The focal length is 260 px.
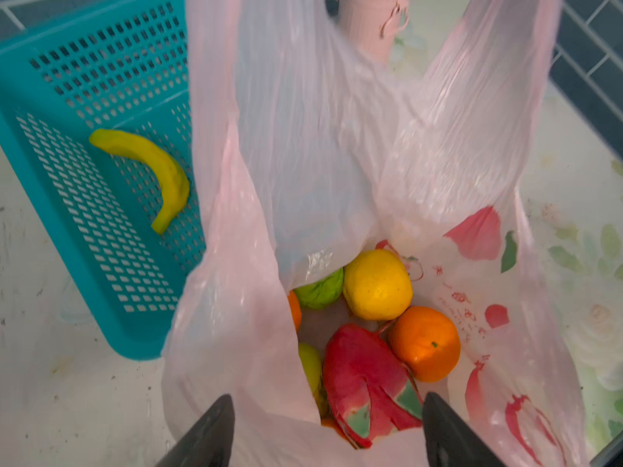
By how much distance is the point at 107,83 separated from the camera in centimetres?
36.5

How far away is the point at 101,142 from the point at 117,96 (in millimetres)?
65

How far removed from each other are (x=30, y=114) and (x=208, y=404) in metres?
0.383

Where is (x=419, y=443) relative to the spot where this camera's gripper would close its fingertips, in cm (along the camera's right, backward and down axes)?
(8.7, -11.3, 10.7)

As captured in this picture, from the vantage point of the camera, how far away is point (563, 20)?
1.552 feet

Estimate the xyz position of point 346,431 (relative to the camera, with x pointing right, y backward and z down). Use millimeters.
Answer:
(31, -210, 158)

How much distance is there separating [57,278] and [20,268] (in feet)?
0.148

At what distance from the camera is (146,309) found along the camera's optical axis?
0.248 m

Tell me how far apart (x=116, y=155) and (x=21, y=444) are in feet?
1.040

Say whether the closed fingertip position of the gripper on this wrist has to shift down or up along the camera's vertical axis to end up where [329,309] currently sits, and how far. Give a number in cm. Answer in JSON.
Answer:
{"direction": "down", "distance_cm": 3.1}

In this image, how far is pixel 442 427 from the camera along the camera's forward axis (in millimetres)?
69

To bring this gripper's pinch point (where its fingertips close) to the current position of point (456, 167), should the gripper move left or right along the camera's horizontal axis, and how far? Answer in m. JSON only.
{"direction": "right", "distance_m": 0.079}

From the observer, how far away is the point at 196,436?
71 mm

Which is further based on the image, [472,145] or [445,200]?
[445,200]

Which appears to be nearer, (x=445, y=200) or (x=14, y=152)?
(x=445, y=200)

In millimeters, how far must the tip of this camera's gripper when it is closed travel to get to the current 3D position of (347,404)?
145

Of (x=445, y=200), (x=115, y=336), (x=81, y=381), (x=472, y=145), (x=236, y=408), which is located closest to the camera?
(x=236, y=408)

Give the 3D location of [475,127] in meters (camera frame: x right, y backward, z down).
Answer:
(0.085, -0.134, -0.050)

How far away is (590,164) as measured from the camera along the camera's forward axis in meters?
0.408

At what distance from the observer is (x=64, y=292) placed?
32.2cm

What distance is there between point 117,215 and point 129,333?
163 mm

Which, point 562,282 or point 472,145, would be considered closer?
point 472,145

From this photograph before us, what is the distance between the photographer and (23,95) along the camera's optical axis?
319 millimetres

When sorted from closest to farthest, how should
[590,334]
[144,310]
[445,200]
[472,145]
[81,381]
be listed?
[472,145] → [445,200] → [144,310] → [81,381] → [590,334]

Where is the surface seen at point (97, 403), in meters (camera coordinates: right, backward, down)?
(-0.230, -0.282, 0.171)

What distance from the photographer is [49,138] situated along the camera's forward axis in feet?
1.042

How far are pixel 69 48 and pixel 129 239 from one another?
0.215 metres
